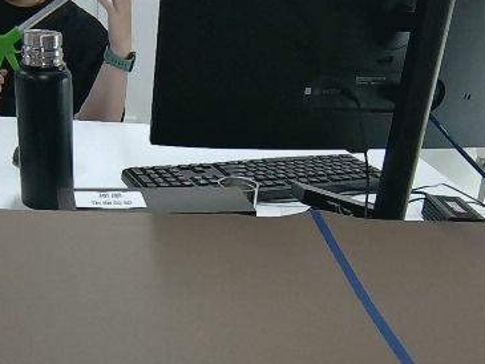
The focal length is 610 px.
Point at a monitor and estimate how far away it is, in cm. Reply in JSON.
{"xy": [287, 37], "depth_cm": 66.5}
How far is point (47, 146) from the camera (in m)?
0.791
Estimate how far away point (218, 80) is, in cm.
66.9
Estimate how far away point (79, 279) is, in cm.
47.5
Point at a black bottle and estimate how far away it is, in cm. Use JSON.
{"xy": [43, 80], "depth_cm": 75.1}
